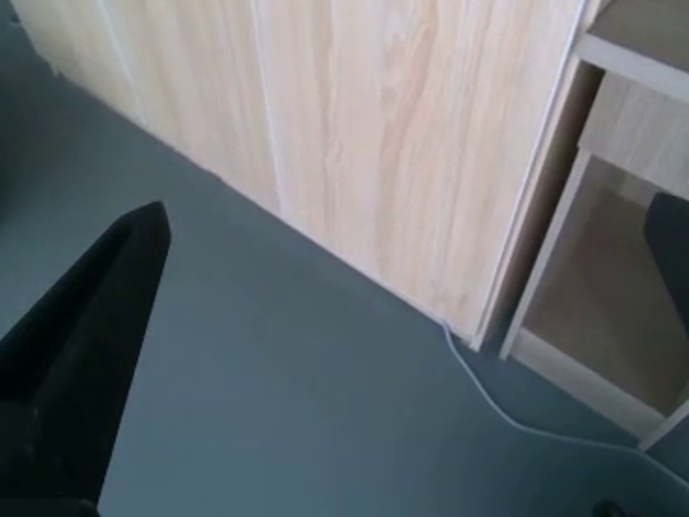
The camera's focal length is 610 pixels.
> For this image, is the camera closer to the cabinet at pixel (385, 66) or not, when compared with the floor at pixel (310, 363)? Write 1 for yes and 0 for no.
1
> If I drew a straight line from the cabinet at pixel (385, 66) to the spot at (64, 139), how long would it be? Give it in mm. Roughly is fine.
approximately 978mm
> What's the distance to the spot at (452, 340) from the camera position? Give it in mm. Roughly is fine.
approximately 1119mm
